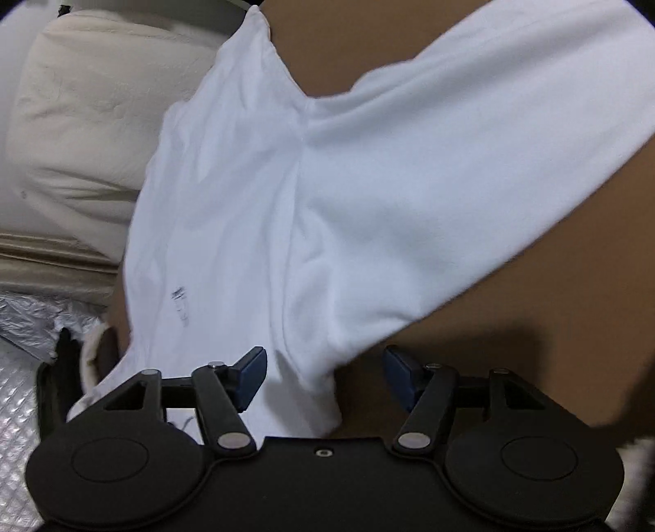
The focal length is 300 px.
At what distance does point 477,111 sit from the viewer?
0.382ft

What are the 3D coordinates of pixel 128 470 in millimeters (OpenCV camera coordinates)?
(-37, 36, 40)

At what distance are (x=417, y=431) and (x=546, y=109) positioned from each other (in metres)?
0.143

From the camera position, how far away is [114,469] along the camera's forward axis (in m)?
0.039

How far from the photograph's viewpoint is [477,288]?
118 mm

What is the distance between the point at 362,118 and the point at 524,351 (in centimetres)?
15.1

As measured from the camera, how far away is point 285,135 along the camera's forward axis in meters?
0.223

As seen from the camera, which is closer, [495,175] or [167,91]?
[495,175]

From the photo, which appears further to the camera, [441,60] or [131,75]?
[131,75]

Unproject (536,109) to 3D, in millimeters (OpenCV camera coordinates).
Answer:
(100, -80, 95)

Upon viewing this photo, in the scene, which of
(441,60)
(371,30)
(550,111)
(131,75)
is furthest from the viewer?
(131,75)

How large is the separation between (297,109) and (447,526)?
25.9 centimetres

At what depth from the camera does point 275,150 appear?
9.05 inches

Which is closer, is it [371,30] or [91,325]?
[371,30]

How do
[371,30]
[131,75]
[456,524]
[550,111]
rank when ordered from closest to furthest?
[456,524], [550,111], [371,30], [131,75]

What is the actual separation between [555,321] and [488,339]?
31mm

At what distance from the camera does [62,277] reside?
1025 mm

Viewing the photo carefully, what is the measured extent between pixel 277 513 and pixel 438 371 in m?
0.070

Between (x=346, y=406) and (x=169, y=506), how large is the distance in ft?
0.431

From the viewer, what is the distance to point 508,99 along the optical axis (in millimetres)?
104

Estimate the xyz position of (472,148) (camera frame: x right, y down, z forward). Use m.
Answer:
(0.071, -0.063, 0.119)

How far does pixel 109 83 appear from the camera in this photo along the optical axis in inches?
21.15

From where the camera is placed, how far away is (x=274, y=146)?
23.2 cm
